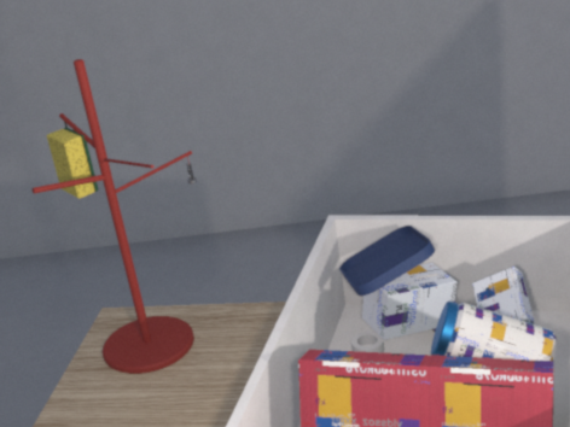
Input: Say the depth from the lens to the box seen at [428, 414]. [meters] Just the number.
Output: 1.09
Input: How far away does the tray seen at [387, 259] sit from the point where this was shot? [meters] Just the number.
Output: 1.41
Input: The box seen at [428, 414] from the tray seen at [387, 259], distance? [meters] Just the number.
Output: 0.36
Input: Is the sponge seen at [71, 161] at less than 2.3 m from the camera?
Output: Yes.
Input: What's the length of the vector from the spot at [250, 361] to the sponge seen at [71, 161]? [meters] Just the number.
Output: 0.43
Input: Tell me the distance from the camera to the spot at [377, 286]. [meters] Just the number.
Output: 1.32
